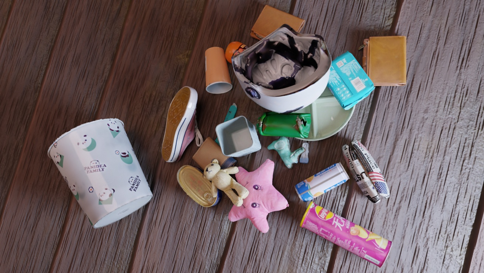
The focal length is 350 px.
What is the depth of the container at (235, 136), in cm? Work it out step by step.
Opposite edges: (218, 144), (256, 130)
Actual span ≈ 11.2 cm
Span in pixels = √((256 − 218)² + (144 − 130)²) = 40 px
Depth = focal length × actual span / span in pixels = 350 × 11.2 / 40 = 98.0 cm
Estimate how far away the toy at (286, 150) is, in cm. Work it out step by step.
Opposite edges: (274, 140), (297, 162)
Actual span ≈ 8.7 cm
Span in pixels = √((297 − 274)² + (162 − 140)²) = 32 px
Depth = focal length × actual span / span in pixels = 350 × 8.7 / 32 = 95.2 cm
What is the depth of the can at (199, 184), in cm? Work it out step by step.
Opposite edges: (179, 168), (215, 205)
Actual span ≈ 15.0 cm
Span in pixels = √((215 − 179)² + (205 − 168)²) = 52 px
Depth = focal length × actual span / span in pixels = 350 × 15.0 / 52 = 101.0 cm
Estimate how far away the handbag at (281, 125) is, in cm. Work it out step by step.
Opposite edges: (257, 124), (310, 126)
Actual span ≈ 13.8 cm
Span in pixels = √((310 − 257)² + (126 − 124)²) = 53 px
Depth = focal length × actual span / span in pixels = 350 × 13.8 / 53 = 91.1 cm
